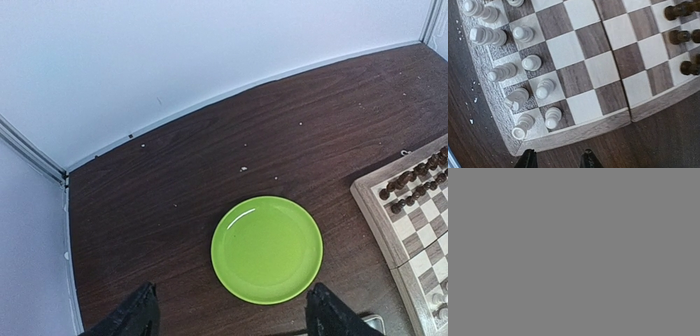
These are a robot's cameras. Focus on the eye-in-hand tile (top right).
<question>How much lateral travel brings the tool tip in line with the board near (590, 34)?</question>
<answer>Right 33 millimeters.</answer>
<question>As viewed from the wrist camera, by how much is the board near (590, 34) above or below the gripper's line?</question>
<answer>Up 39 millimeters.</answer>
